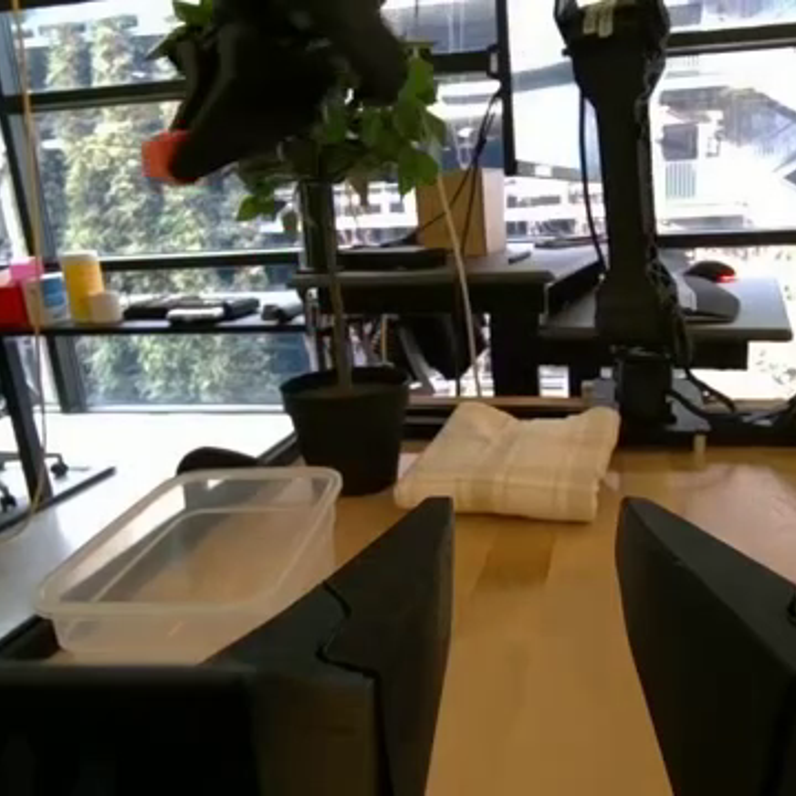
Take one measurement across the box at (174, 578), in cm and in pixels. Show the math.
Actual span: about 20.6 cm
Edge pixels: (67, 650), (336, 471)
Apparent span = sqrt((336 - 67)^2 + (650 - 471)^2) = 323 px
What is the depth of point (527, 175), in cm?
110.9
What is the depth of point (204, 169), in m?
0.369
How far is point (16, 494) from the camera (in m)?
2.950
